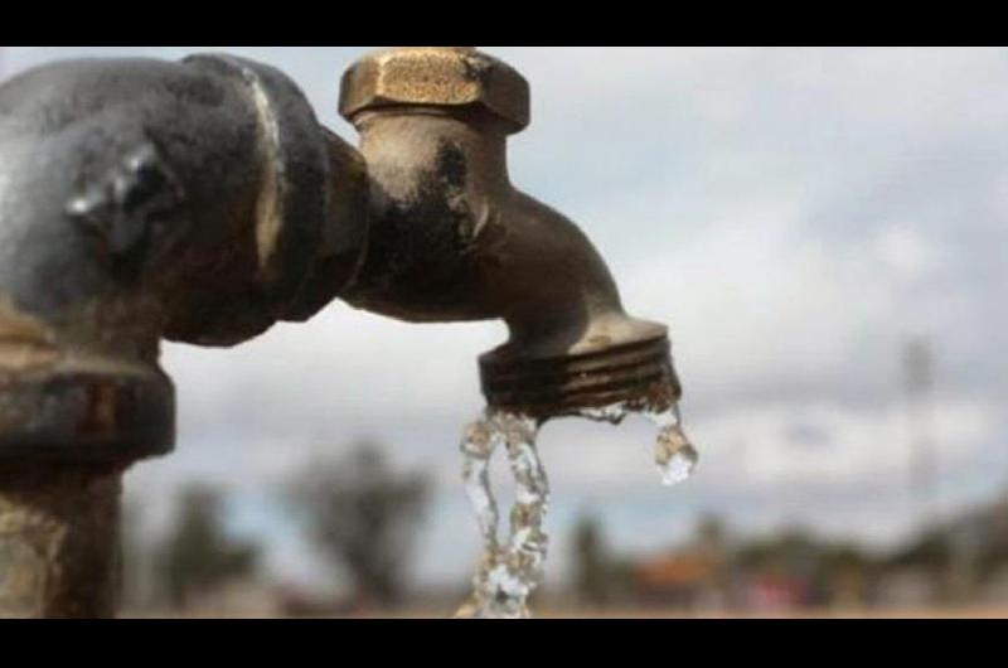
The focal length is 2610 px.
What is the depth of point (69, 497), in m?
0.294
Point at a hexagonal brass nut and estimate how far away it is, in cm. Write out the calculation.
Position in the image: (435, 82)
Edge pixels: (344, 77), (528, 87)
Size in the image = sqrt((528 - 344)^2 + (87 - 77)^2) = 184 px
Real size: about 2.6 cm
Distance = focal length * real size / size in the image = 2610 * 2.6 / 184 = 36.9 cm
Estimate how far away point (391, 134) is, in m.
0.367
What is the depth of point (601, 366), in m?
0.373
